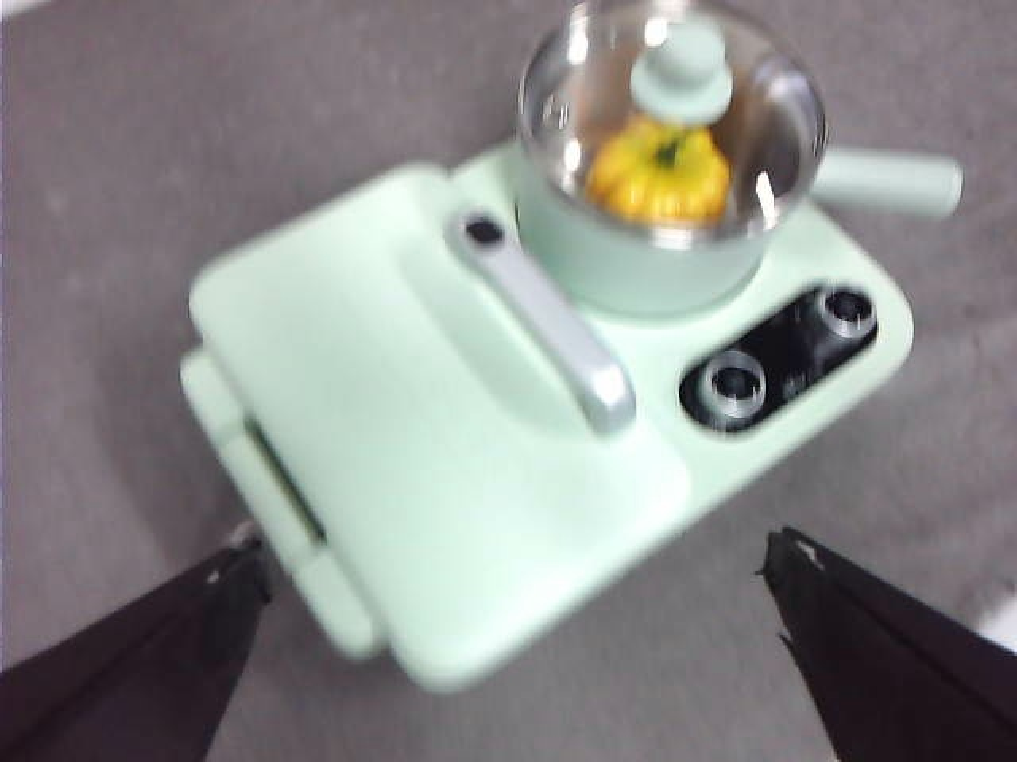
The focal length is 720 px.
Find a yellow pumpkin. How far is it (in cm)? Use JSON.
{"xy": [658, 173], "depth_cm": 39.4}
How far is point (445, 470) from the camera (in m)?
0.35
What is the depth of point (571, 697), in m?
0.39
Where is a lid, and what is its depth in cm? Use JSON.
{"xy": [687, 64], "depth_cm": 32.8}
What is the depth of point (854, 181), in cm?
39.2
